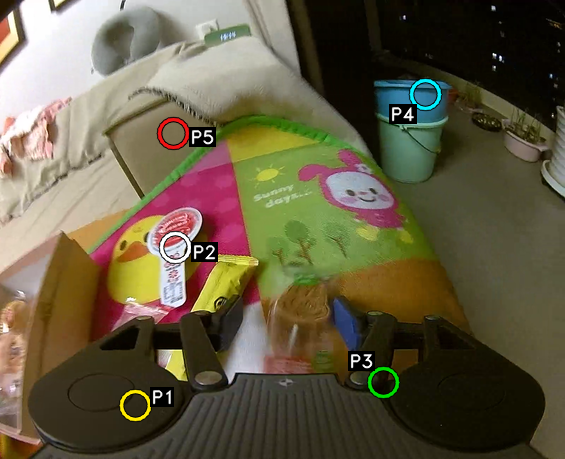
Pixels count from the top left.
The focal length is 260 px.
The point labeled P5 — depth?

Roughly 0.274 m.

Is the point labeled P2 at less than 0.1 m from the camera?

No.

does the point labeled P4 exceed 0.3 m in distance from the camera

Yes.

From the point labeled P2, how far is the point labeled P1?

Roughly 0.187 m.

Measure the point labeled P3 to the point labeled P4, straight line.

Roughly 0.955 m.

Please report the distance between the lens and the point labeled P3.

Roughly 0.056 m.

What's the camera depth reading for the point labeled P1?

Roughly 0.041 m.

